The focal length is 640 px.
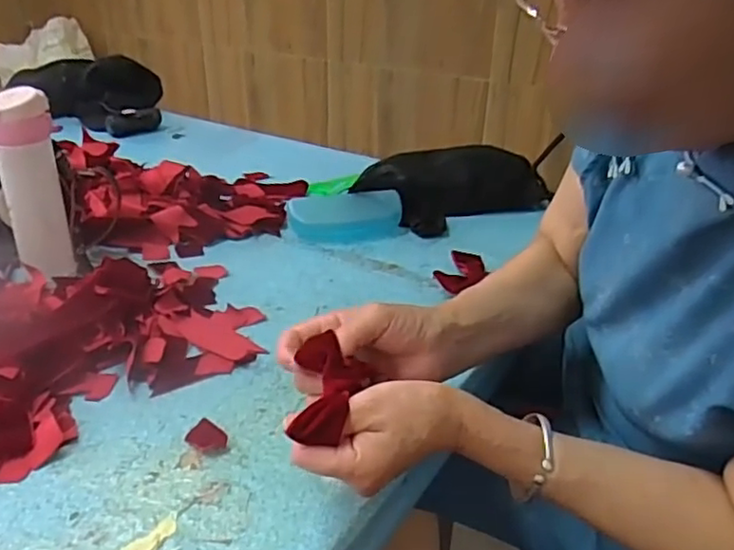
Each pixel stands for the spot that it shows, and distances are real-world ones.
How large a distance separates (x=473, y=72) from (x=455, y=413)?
5.691 feet

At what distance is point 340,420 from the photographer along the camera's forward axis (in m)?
0.42

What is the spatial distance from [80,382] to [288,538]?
263 millimetres

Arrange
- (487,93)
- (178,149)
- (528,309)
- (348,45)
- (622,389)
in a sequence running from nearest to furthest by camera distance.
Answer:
(622,389) < (528,309) < (178,149) < (487,93) < (348,45)

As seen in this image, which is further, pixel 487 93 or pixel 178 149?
pixel 487 93

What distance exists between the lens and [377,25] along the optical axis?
6.909 feet

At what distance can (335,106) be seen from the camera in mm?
2280

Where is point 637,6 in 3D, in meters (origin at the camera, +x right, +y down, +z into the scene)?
(0.170, -0.170, 0.419)

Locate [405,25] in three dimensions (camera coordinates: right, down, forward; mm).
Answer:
(122, -797, 2063)

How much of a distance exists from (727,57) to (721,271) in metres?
0.14

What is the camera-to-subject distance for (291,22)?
7.371 ft

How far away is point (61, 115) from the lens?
1.27 metres

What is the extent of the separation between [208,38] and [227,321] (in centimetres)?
211.4

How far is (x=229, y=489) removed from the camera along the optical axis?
480mm

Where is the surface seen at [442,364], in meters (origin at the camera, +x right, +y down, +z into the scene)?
(0.058, 0.070, 0.504)

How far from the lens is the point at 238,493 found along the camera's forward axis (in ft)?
1.57

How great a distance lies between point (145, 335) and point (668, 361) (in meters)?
0.46

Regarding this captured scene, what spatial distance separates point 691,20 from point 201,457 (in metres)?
0.45

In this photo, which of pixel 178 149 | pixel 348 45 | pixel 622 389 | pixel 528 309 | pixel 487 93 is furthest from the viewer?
pixel 348 45

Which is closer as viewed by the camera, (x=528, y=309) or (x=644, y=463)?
(x=644, y=463)

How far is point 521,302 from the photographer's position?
1.893 ft

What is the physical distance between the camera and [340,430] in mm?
420

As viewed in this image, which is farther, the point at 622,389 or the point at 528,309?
the point at 528,309
